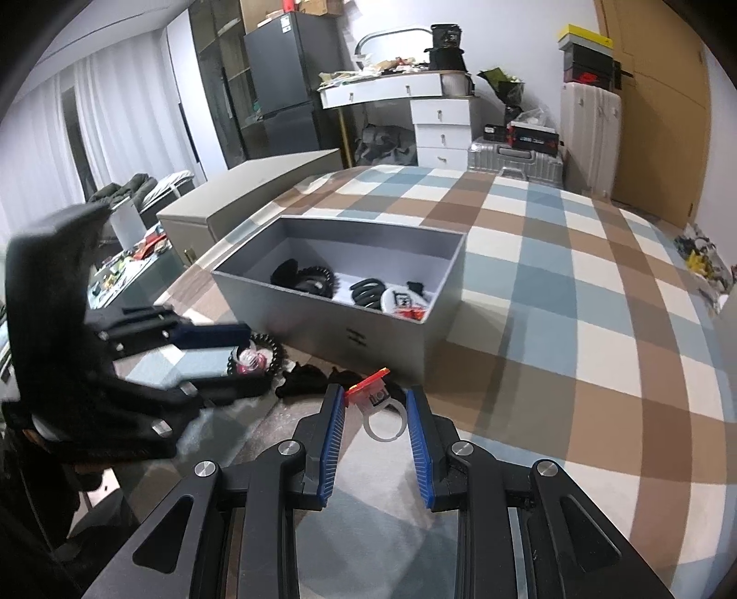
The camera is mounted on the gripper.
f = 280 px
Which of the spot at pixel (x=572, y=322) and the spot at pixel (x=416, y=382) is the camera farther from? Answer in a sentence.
The spot at pixel (x=572, y=322) is more distant.
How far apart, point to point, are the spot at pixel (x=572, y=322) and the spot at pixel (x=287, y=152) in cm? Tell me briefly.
Just about 222.9 centimeters.
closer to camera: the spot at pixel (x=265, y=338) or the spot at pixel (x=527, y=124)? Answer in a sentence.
Pretty sure it's the spot at pixel (x=265, y=338).
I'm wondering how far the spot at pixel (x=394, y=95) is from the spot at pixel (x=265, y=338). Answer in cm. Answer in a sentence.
My estimate is 165.8 centimeters.
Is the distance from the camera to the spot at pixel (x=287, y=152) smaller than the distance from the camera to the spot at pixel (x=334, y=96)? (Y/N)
N.
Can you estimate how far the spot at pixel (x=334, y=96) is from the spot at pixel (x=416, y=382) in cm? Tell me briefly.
194.3 centimeters or so.
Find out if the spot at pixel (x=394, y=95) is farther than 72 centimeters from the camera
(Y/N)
Y.
